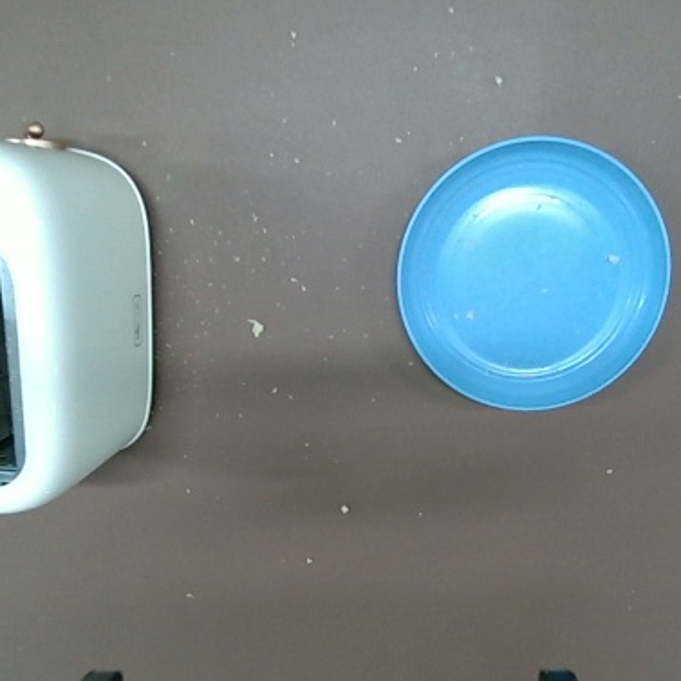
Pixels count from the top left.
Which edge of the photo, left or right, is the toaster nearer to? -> Left
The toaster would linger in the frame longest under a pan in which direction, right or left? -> Left
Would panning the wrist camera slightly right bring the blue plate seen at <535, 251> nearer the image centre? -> Yes
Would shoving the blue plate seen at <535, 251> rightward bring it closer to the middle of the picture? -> No
